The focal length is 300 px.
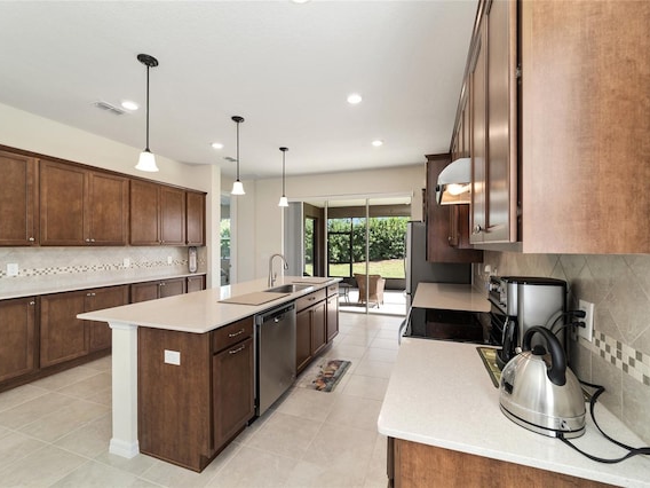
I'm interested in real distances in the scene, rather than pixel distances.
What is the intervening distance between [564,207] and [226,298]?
8.05ft

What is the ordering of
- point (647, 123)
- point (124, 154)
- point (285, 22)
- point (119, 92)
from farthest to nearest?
point (124, 154) > point (119, 92) > point (285, 22) > point (647, 123)

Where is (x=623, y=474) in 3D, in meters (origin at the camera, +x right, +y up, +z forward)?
(0.70, -0.54, 0.67)

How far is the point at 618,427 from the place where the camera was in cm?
84

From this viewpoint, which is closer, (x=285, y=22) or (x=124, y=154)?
(x=285, y=22)

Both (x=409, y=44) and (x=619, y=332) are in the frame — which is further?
(x=409, y=44)

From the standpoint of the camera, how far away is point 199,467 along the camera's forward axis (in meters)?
1.83

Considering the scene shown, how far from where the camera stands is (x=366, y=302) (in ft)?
18.9

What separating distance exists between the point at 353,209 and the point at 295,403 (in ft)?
13.7

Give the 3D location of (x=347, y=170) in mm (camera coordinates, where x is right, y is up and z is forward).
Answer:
(444, 1422, 5723)

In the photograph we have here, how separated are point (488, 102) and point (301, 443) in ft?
7.53

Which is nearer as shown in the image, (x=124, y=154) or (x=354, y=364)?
(x=354, y=364)

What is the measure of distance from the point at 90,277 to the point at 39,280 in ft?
1.71

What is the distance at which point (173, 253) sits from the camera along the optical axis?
5206mm

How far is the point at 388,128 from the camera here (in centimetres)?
364

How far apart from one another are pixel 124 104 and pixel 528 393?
12.6 feet

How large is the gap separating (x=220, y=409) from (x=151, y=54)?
8.30ft

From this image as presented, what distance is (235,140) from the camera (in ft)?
13.3

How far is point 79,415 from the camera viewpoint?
8.15 feet

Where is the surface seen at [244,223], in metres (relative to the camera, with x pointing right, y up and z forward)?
(-1.74, 0.44, 6.55)

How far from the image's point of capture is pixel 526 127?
2.43ft

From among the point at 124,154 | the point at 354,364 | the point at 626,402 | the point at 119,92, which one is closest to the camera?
the point at 626,402

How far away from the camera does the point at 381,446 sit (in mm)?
2064
